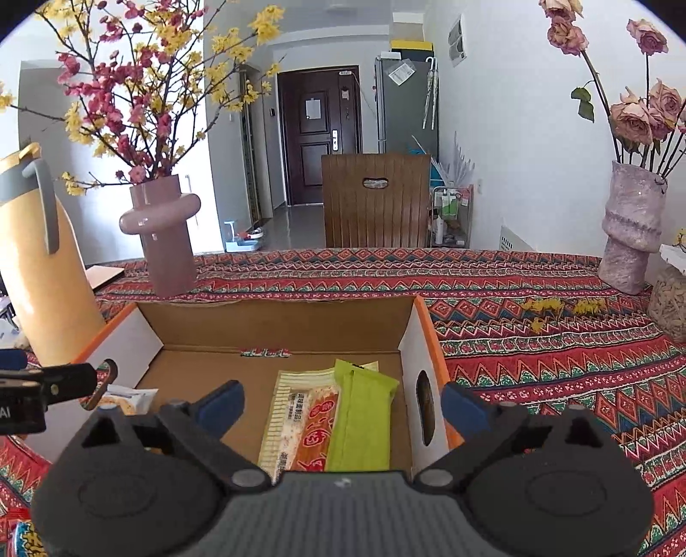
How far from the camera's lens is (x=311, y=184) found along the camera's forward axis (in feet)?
14.615

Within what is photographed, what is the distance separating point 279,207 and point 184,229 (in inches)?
163.60

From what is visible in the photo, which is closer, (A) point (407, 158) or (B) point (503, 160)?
(A) point (407, 158)

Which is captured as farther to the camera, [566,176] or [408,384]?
[566,176]

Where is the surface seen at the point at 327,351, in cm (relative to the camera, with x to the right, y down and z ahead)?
(-1.8, 4.5, 33.6)

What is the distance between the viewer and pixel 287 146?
4172 millimetres

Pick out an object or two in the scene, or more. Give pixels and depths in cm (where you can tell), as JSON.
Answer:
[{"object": "jar", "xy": [669, 299]}, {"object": "green packet", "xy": [362, 416], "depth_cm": 20.9}, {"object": "cream-and-orange snack packet", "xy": [300, 424], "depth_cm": 25.1}]

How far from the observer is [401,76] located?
90.04 inches

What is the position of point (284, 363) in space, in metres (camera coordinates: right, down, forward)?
(-0.062, 0.057, 0.328)

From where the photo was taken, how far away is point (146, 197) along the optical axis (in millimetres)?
414

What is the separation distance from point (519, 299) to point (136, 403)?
498 millimetres

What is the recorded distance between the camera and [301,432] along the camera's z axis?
24.3 cm

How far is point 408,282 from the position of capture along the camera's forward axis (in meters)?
0.489

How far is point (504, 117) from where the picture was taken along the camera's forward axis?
1.154 metres

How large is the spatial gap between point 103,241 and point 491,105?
3.733m

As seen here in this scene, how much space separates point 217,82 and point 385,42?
426.5cm

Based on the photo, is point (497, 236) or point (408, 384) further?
point (497, 236)

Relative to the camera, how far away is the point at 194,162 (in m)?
2.381
